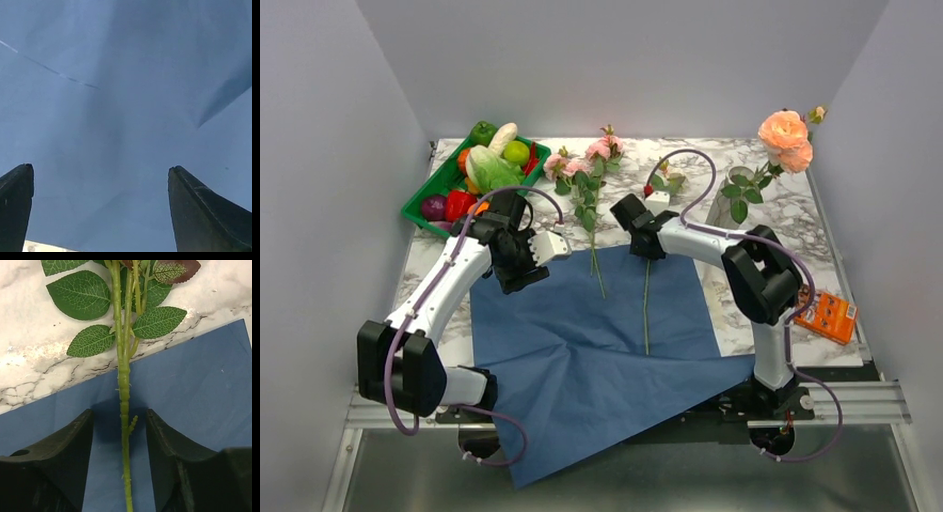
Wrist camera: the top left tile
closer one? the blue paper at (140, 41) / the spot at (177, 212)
The spot at (177, 212) is the nearer one.
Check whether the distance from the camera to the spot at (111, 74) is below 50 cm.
yep
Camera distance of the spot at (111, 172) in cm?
The depth is 29 cm.
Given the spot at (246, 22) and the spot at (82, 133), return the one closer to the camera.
The spot at (246, 22) is nearer the lens.
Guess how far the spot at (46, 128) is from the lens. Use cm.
I'd estimate 28 cm.
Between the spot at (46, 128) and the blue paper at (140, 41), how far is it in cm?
They're about 10 cm apart.
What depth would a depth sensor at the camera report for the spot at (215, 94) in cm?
Somewhere near 24 cm.
